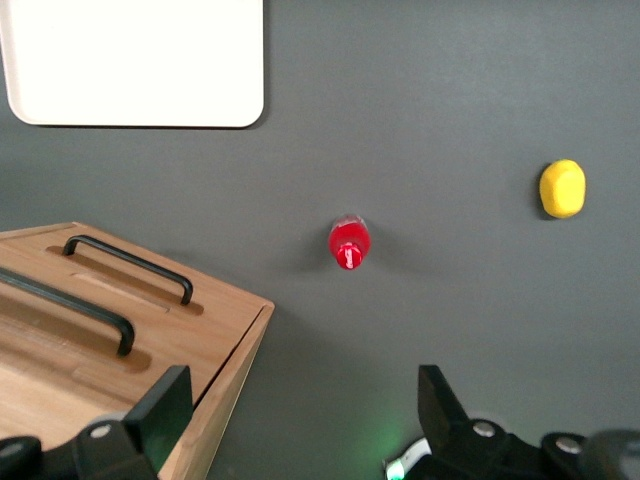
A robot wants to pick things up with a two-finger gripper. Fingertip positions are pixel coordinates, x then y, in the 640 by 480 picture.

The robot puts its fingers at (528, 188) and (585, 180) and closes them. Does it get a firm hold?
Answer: Yes

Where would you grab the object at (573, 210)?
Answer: [[554, 219], [562, 156]]

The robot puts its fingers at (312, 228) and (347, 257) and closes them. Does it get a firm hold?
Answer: No

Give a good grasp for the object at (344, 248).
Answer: [[326, 247], [370, 242]]

